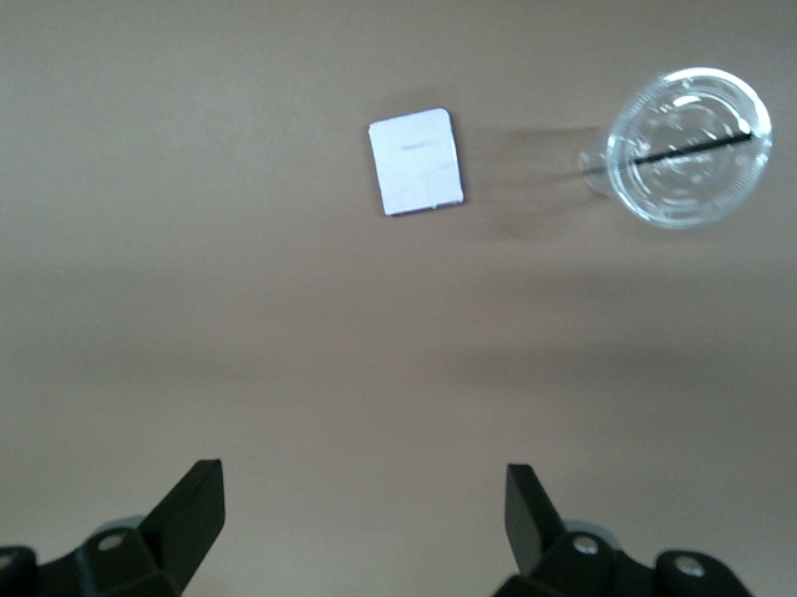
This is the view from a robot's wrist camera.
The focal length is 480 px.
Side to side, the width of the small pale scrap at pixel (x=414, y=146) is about 7.5 centimetres.
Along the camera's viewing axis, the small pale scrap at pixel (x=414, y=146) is 44.4 centimetres out.
